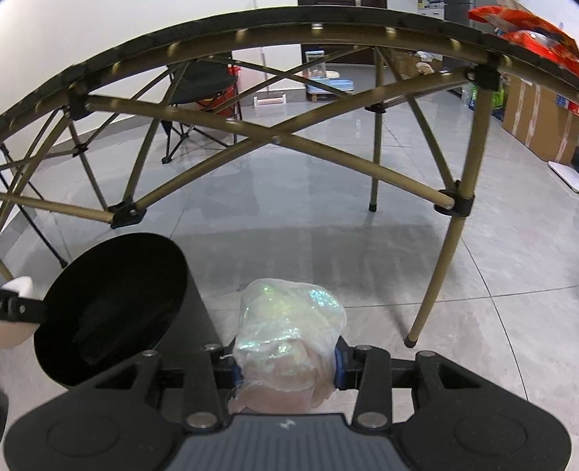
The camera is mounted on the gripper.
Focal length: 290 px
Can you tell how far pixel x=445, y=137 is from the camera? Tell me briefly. About 127.0 cm.
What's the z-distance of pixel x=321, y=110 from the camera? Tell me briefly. Looks like 24.8 cm.
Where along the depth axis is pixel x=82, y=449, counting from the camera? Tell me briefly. It's 3.3 cm away.
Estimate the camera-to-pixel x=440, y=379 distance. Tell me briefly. Looks like 6.6 cm.
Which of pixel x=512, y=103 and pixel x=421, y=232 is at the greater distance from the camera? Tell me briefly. Pixel x=512, y=103 is farther.
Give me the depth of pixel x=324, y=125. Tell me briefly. It's roughly 138.8 cm from the lens.
